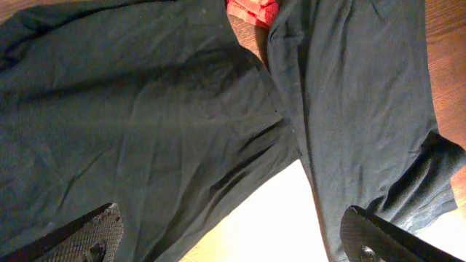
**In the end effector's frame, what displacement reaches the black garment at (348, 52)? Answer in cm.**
14.7cm right, 3.8cm up and 24.1cm forward to get there.

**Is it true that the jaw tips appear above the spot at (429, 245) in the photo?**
Yes.

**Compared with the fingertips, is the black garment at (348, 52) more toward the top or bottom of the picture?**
The black garment at (348, 52) is closer to the top edge than the fingertips.

